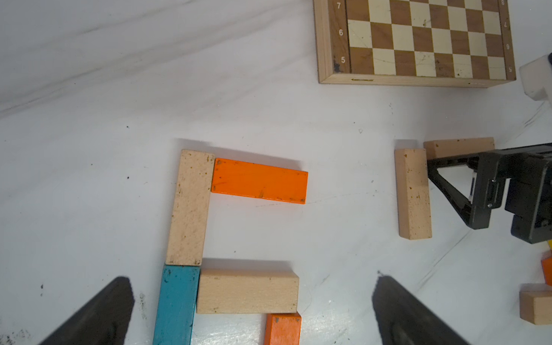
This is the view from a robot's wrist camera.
Distance of the spot at (269,293) from the lens (m)? 0.234 metres.
Distance of the spot at (386,71) from the lens (m)? 0.257 metres.
Distance of the spot at (122,225) from the lens (m)? 0.207 metres.
Distance of the spot at (284,15) from the lens (m)? 0.255 metres.
Distance of the spot at (211,197) from the lens (m)? 0.230 metres.
